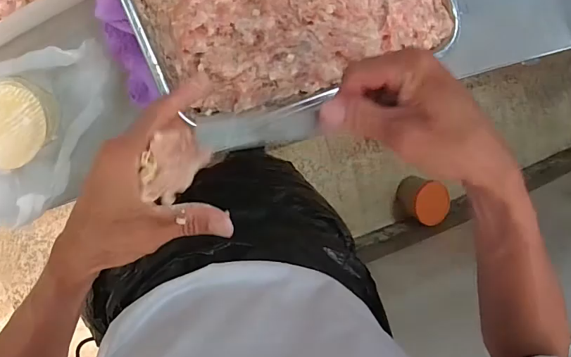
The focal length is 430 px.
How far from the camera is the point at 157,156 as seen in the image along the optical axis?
26.9 cm

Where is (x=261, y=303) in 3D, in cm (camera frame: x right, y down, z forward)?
(-1.6, 9.5, 32.6)

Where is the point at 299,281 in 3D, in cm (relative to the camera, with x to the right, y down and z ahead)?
(1.4, 8.3, 35.3)

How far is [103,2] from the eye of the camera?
14.88 inches

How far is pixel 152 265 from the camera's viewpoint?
1.332 ft

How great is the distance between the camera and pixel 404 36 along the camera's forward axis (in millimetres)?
419

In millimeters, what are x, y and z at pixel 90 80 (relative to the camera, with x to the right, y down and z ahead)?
(-195, -105, 406)

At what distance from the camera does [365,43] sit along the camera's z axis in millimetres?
412

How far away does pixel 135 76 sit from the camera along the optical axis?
1.388 feet

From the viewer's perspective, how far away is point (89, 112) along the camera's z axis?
1.308 feet

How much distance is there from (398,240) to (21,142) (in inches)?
46.74

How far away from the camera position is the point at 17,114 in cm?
35.2

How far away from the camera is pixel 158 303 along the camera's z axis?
33.3cm
